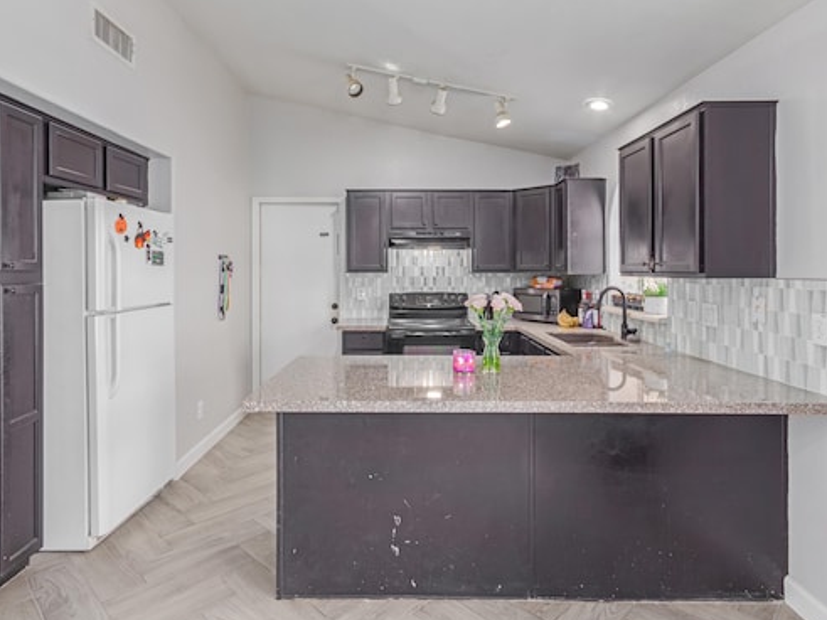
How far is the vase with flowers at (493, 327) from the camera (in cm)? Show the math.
Endpoints: (477, 293), (497, 372)
Real size ~ 38.0 cm
Size in the image = sqrt((497 - 477)**2 + (372 - 293)**2) = 81 px
Focal length ~ 570 px
Distance from the camera = focal length * real size / size in the image = 570 * 38.0 / 81 = 267.4 cm
